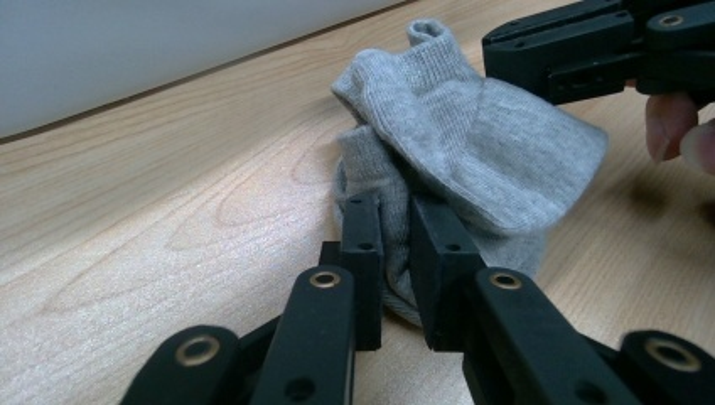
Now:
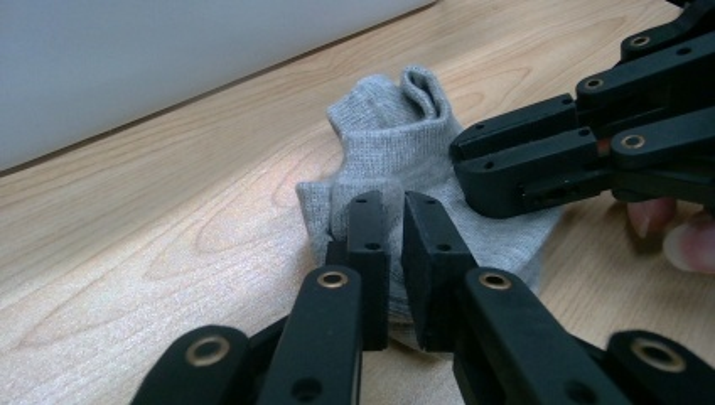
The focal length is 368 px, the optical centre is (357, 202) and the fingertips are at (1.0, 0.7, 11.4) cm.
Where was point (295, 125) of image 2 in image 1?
[313, 102]
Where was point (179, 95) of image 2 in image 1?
[191, 67]
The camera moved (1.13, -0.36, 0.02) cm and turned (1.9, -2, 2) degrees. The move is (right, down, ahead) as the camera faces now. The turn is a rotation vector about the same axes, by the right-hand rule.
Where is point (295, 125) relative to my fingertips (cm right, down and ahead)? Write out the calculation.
Same point in image 1: (313, 102)
Lens distortion: small
Corrected for the turn = (313, 102) rotated by (-1.9, 2, -2) degrees = (323, 117)
Disparity in x = 323 - 295 = 28 px
Pixels from centre = 323 - 357 = -34 px
Depth = (focal length * move right - pixels from centre * move ahead) / disparity = (368 * 1.13 - (-34) * 0.02) / 28 = (415.84 - (-0.68)) / 28 = 416.52 / 28 = 14.9 cm
Right of the camera = (x - centre x) * depth / focal length = (295 - 357) * 14.9 / 368 = -2.5 cm
Down from the camera = (y - centre y) * depth / focal length = (125 - 202) * 14.9 / 368 = -3.1 cm
Offset = (right, down, depth) - fingertips = (-2.5, -3.1, 14.9) - (1.0, 0.7, 11.4) = (-3.5, -3.8, 3.5) cm
Would closing now pinch that exact spot? no
